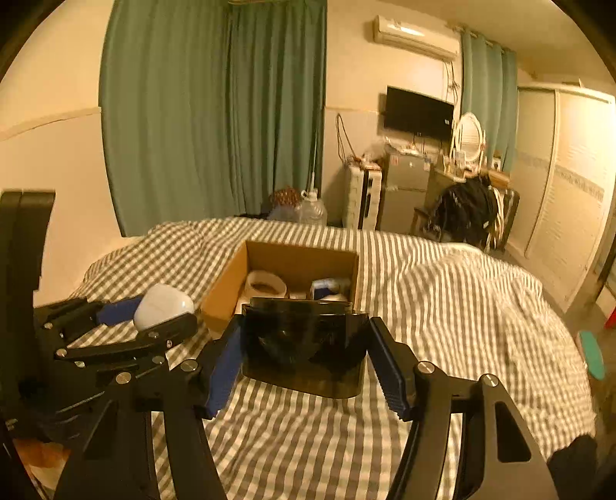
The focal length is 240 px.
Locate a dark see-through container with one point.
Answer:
(305, 342)

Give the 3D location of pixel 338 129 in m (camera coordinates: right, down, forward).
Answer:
(0.292, -1.225, 2.015)

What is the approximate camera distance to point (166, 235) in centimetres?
48.3

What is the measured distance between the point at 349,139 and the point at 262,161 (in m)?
0.905

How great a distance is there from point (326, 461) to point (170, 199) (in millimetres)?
1457

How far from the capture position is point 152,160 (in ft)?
3.266

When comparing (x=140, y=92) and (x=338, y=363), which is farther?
(x=140, y=92)

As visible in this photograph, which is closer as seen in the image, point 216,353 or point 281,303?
point 216,353

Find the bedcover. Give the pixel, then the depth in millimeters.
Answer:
(442, 307), 399 millimeters

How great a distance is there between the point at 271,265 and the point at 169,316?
1.097 feet

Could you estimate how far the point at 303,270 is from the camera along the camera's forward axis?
1.539 ft

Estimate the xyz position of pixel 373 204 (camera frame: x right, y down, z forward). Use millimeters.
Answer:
(563, -453, 1937)

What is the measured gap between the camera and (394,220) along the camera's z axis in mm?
2026

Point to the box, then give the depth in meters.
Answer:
[227, 284], 0.395 meters

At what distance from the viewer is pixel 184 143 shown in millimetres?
1281

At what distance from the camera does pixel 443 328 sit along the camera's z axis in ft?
1.204

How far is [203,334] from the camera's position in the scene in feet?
1.242

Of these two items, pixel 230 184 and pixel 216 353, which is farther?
pixel 230 184

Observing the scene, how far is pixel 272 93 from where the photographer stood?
1885 millimetres

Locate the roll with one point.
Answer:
(265,283)

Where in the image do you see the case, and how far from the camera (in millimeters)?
(163,306), 147 millimeters

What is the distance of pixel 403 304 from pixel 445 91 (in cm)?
250.9
